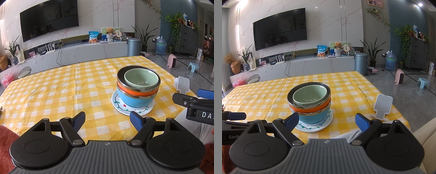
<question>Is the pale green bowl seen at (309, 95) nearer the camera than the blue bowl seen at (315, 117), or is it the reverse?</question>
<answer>the blue bowl</answer>
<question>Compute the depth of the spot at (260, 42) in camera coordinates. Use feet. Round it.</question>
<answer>about 5 feet</answer>
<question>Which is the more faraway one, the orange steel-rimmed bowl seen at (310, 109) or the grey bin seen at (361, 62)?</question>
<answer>the grey bin</answer>
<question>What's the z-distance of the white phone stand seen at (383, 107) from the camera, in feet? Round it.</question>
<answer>about 1 foot</answer>
